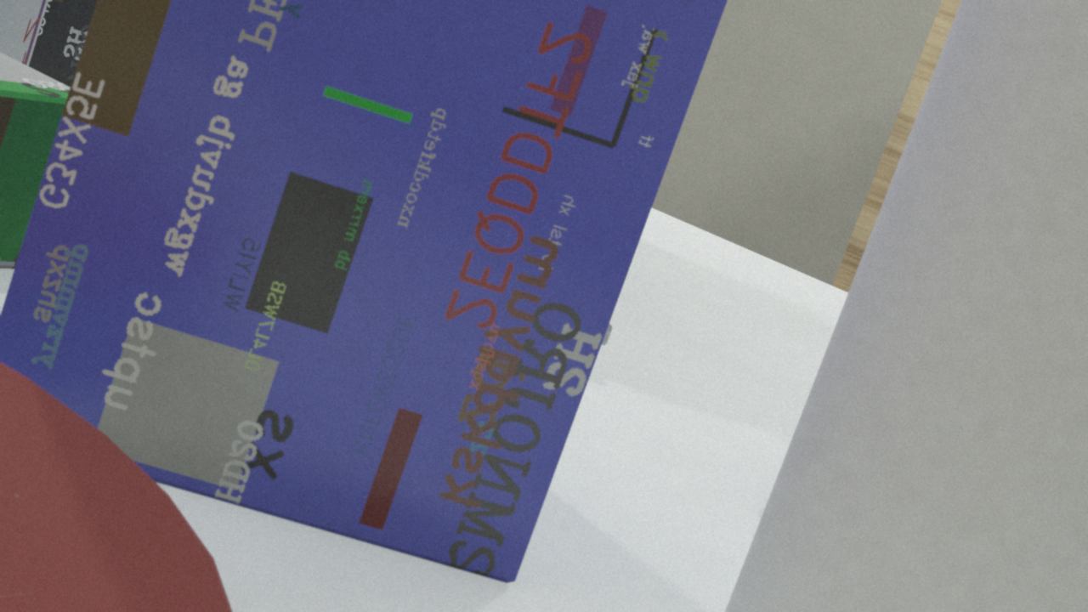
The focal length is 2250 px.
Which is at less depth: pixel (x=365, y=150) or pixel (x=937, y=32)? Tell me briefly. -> Pixel (x=365, y=150), by the look of it.
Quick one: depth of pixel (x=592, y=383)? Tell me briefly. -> It's about 41.9 centimeters away.
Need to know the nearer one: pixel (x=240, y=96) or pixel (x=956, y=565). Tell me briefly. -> That's pixel (x=956, y=565).
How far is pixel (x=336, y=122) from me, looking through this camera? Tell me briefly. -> Pixel (x=336, y=122) sits about 27.5 centimeters away.
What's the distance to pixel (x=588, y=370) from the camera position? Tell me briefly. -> The depth is 28.6 centimeters.
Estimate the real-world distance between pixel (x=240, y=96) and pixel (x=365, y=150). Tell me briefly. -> Somewhere around 1.7 centimeters.
